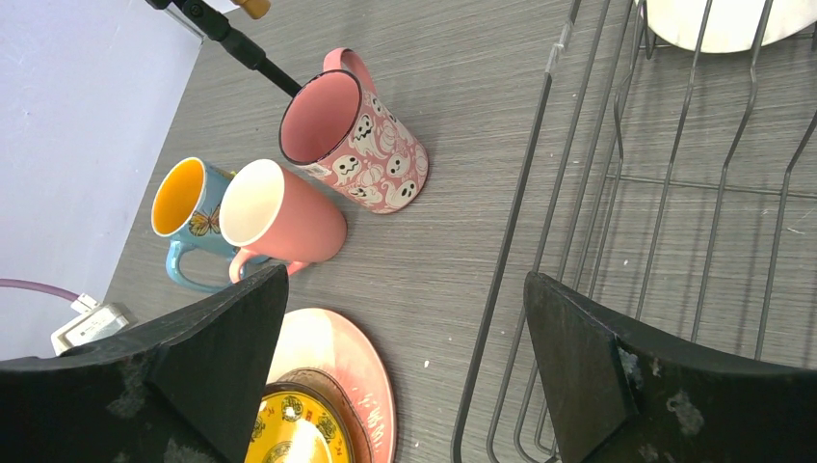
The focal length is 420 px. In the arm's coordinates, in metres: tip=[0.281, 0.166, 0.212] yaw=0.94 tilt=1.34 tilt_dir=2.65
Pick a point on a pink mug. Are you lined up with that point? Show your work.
Pink mug: pixel (347, 142)
Spot straight below the gripper: (520, 339)
Gap right in the picture ≈ -0.095 m
Gap up in the picture ≈ 0.142 m
Picture right, in the arm's axes = (cos(yaw), sin(yaw)) = (cos(0.94), sin(0.94)) = (0.590, 0.808)
Picture up, in the arm's axes = (-sin(yaw), cos(yaw)) = (-0.808, 0.590)
Move = gap right · picture right + gap up · picture up = -0.095 · (0.590, 0.808) + 0.142 · (-0.808, 0.590) = (-0.171, 0.007) m
New position = tip + move = (0.281, 0.166) + (-0.171, 0.007) = (0.110, 0.173) m
Distance to move = √((-0.171)² + 0.007²) = 0.171 m
Lined up (within 0.02 m)? 0.171 ≥ 0.02, so no
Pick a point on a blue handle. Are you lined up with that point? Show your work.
Blue handle: pixel (179, 248)
Spot straight below the gripper: (520, 339)
Gap right in the picture ≈ -0.309 m
Gap up in the picture ≈ 0.105 m
Picture right, in the arm's axes = (cos(yaw), sin(yaw)) = (cos(0.94), sin(0.94)) = (0.590, 0.808)
Picture up, in the arm's axes = (-sin(yaw), cos(yaw)) = (-0.808, 0.590)
Move = gap right · picture right + gap up · picture up = -0.309 · (0.590, 0.808) + 0.105 · (-0.808, 0.590) = (-0.267, -0.188) m
New position = tip + move = (0.281, 0.166) + (-0.267, -0.188) = (0.014, -0.022) m
Distance to move = √((-0.267)² + (-0.188)²) = 0.327 m
Lined up (within 0.02 m)? 0.327 ≥ 0.02, so no
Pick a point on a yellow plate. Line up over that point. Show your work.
Yellow plate: pixel (299, 429)
Spot straight below the gripper: (520, 339)
Gap right in the picture ≈ -0.213 m
Gap up in the picture ≈ -0.055 m
Picture right, in the arm's axes = (cos(yaw), sin(yaw)) = (cos(0.94), sin(0.94)) = (0.590, 0.808)
Picture up, in the arm's axes = (-sin(yaw), cos(yaw)) = (-0.808, 0.590)
Move = gap right · picture right + gap up · picture up = -0.213 · (0.590, 0.808) + (-0.055) · (-0.808, 0.590) = (-0.081, -0.205) m
New position = tip + move = (0.281, 0.166) + (-0.081, -0.205) = (0.200, -0.039) m
Distance to move = √((-0.081)² + (-0.205)²) = 0.220 m
Already lined up (within 0.02 m)? 0.220 ≥ 0.02, so no
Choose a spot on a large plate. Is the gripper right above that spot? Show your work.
Large plate: pixel (724, 31)
Spot straight below the gripper: (520, 339)
Gap right in the picture ≈ 0.158 m
Gap up in the picture ≈ 0.194 m
Picture right, in the arm's axes = (cos(yaw), sin(yaw)) = (cos(0.94), sin(0.94)) = (0.590, 0.808)
Picture up, in the arm's axes = (-sin(yaw), cos(yaw)) = (-0.808, 0.590)
Move = gap right · picture right + gap up · picture up = 0.158 · (0.590, 0.808) + 0.194 · (-0.808, 0.590) = (-0.064, 0.242) m
New position = tip + move = (0.281, 0.166) + (-0.064, 0.242) = (0.217, 0.408) m
Distance to move = √((-0.064)² + 0.242²) = 0.250 m
Lined up (within 0.02 m)? 0.250 ≥ 0.02, so no
